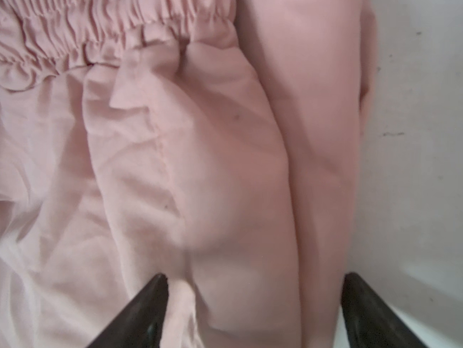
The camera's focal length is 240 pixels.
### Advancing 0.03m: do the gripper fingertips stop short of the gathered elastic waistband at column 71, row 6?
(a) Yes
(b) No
(a) Yes

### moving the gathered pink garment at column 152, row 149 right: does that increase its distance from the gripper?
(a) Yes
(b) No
(b) No

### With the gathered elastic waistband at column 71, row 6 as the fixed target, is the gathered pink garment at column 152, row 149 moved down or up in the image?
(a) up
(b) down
(a) up

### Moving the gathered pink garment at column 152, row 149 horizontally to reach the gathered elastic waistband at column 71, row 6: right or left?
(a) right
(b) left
(b) left

